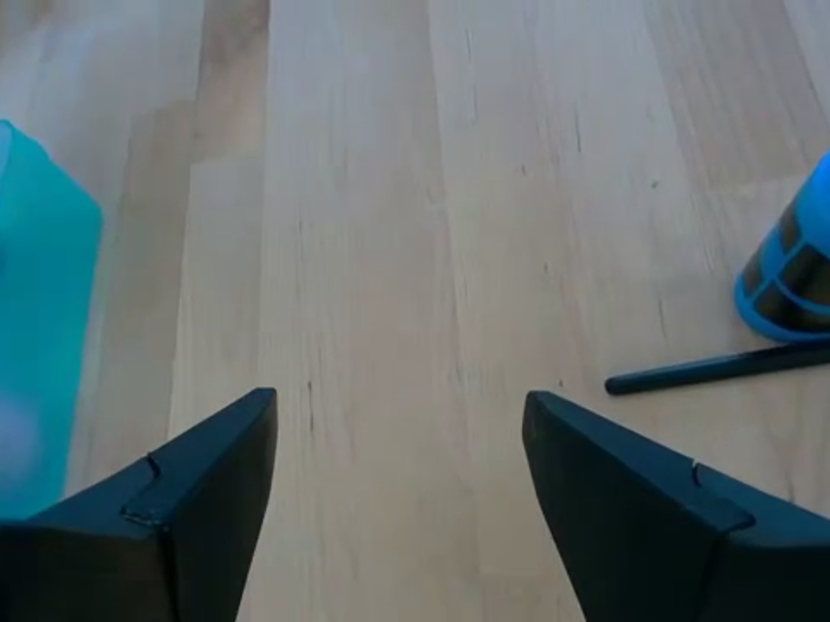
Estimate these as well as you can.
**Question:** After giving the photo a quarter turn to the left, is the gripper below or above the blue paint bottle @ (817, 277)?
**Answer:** below

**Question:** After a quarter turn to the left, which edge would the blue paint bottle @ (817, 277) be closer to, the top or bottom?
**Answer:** top

